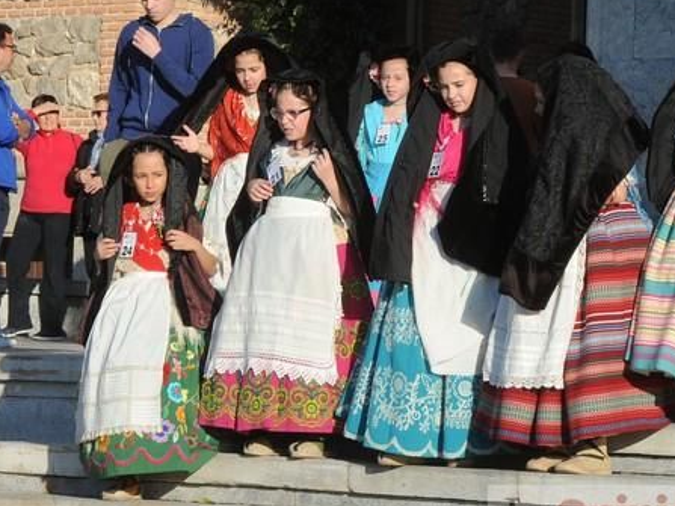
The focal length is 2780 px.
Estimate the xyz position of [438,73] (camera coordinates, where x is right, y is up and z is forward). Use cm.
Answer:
(41, 72, 1113)

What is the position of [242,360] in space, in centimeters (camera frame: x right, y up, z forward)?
(-38, -43, 1120)

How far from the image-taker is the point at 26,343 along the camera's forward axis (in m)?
16.2

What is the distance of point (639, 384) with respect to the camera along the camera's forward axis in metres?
10.4

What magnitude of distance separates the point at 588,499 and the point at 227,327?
1.90 m

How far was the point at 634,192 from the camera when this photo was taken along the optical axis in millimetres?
10694

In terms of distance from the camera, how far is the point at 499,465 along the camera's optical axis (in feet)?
36.0

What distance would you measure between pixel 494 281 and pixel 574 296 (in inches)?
22.6

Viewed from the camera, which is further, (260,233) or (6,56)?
(6,56)

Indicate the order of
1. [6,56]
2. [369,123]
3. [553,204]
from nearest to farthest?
[553,204] → [369,123] → [6,56]

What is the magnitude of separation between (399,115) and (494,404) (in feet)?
7.22

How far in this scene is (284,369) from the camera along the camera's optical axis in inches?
436

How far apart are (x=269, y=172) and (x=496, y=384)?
5.08ft

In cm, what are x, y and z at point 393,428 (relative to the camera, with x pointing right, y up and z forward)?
(22, -68, 1075)

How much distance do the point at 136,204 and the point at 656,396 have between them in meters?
2.47

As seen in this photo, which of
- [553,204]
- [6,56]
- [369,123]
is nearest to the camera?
[553,204]

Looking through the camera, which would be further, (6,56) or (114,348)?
(6,56)

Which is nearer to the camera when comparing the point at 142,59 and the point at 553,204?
the point at 553,204

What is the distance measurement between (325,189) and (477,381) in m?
1.16

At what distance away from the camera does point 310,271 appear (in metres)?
11.2

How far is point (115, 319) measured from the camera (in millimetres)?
11353

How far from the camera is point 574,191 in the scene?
10.4m

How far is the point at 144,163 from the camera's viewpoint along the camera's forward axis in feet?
37.6
